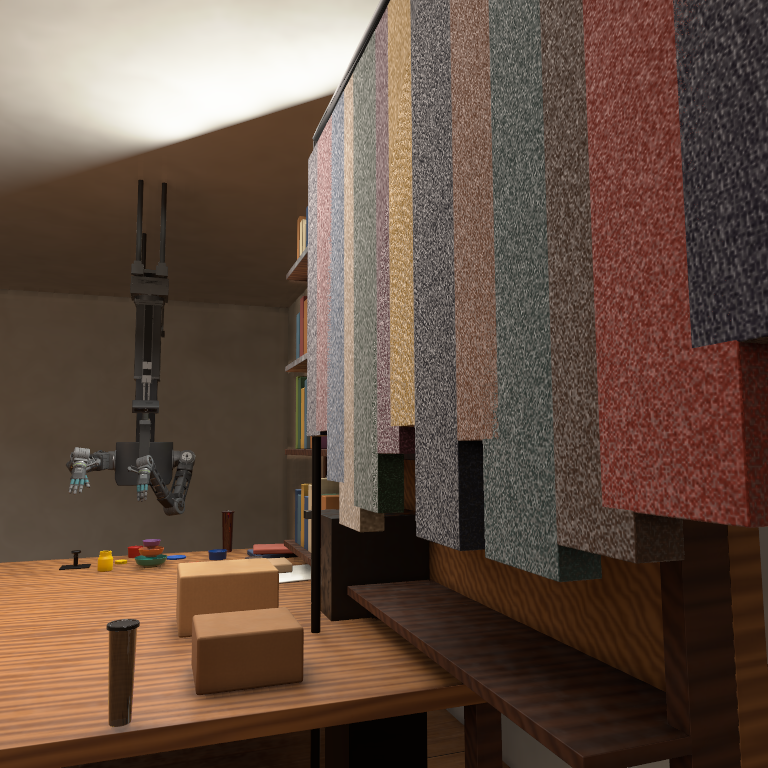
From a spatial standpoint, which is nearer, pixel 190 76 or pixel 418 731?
pixel 418 731

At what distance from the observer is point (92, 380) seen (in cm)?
688.0

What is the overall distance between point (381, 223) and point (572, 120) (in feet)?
2.235

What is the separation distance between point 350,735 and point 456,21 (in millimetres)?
2001

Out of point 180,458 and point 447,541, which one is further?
point 180,458

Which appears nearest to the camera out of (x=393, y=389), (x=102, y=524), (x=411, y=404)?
(x=411, y=404)

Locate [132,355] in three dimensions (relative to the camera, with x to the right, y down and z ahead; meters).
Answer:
(-2.759, -0.313, 7.037)

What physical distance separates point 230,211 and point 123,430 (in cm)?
342.3

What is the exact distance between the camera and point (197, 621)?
161.1 centimetres

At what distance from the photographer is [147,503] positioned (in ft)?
22.781

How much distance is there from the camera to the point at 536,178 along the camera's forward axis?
2.650 ft

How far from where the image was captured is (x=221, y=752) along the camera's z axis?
111.27 inches

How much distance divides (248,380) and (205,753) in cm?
496.3

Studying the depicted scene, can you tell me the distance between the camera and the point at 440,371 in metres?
1.069

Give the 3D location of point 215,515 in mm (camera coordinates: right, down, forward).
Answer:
(-1882, 1468, 7164)

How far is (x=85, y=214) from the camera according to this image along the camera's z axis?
4576 mm

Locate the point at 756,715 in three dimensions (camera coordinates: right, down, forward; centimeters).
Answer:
(61.1, 54.4, 105.3)

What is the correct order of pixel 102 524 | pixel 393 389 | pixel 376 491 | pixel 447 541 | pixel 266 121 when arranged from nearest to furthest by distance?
pixel 447 541, pixel 393 389, pixel 376 491, pixel 266 121, pixel 102 524

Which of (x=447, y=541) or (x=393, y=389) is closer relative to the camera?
(x=447, y=541)

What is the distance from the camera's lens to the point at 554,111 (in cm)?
77.4

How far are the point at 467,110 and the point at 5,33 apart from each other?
2.492 metres

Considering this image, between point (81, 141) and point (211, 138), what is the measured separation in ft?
2.345

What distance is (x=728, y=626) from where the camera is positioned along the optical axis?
1051mm
